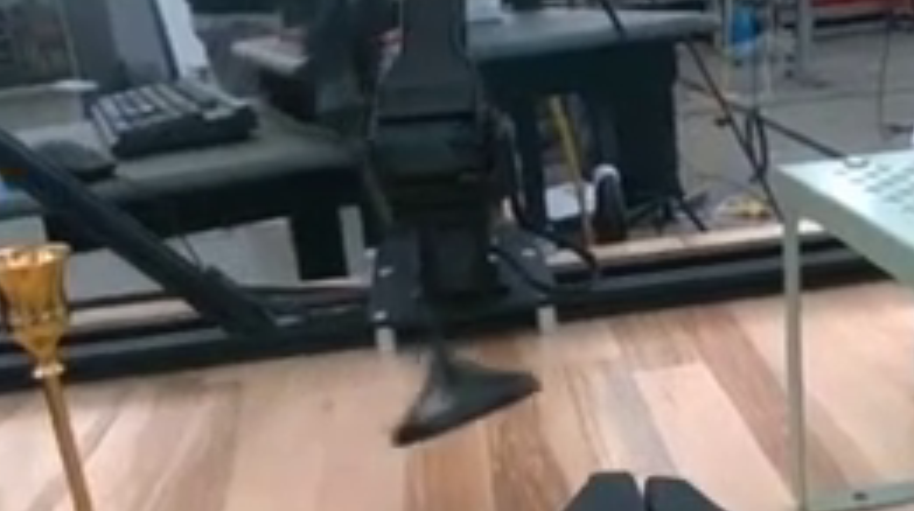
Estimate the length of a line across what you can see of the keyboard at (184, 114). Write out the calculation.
Actual span ≈ 17.4 cm
Endpoints: (95, 129), (247, 105)
Span in the image = sqrt((247 - 95)^2 + (129 - 105)^2) = 154 px
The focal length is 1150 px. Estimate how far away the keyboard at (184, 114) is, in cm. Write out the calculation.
Depth = focal length * actual span / span in the image = 1150 * 17.4 / 154 = 129.9 cm
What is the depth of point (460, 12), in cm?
71.2
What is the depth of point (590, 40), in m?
1.25
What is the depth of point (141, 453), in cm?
62.8
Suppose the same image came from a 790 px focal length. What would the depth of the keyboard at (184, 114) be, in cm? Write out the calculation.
Depth = focal length * actual span / span in the image = 790 * 17.4 / 154 = 89.3 cm
